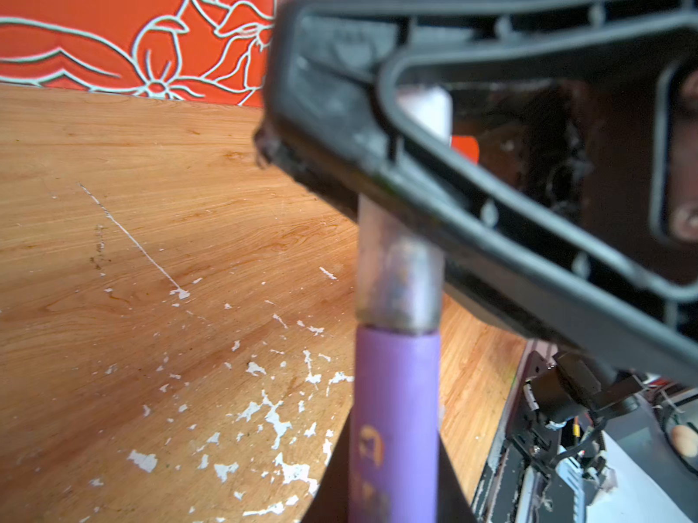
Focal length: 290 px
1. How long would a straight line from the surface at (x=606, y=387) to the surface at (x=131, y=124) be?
~0.711 m
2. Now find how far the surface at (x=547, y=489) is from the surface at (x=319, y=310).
~0.324 m
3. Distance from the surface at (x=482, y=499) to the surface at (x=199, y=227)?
~0.438 m
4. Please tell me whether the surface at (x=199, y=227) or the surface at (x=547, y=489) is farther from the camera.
the surface at (x=199, y=227)
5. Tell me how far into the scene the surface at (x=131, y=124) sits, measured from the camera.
~0.462 m
